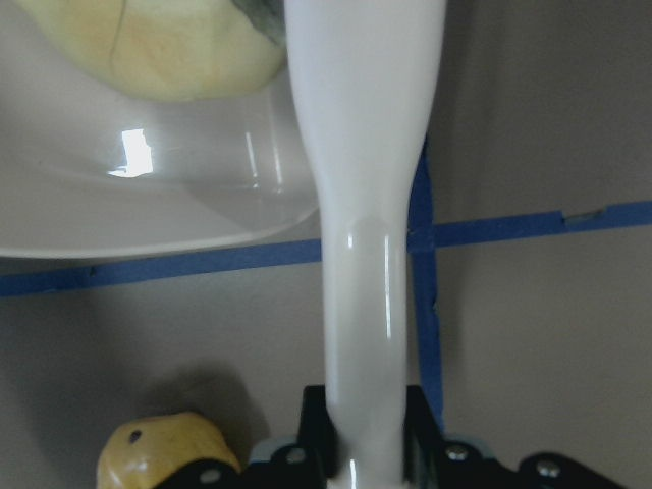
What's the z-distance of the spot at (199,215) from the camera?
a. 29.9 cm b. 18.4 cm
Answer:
b.
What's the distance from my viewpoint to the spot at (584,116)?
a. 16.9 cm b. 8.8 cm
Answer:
a.
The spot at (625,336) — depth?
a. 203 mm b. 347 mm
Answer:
a.
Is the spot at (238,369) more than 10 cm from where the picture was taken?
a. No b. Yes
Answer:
b.
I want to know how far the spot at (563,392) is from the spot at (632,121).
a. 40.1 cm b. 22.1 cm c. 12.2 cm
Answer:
c.
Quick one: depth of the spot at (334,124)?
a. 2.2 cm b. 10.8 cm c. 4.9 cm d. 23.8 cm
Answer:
b.
